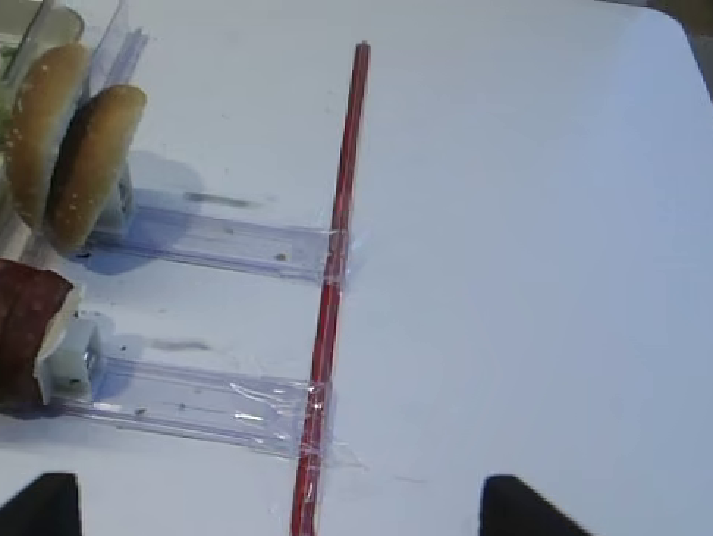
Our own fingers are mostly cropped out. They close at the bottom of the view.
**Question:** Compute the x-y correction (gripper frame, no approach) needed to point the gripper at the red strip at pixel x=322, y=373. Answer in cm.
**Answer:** Right 2.3 cm; down 8.2 cm.

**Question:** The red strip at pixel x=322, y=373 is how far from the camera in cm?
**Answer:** About 36.9 cm.

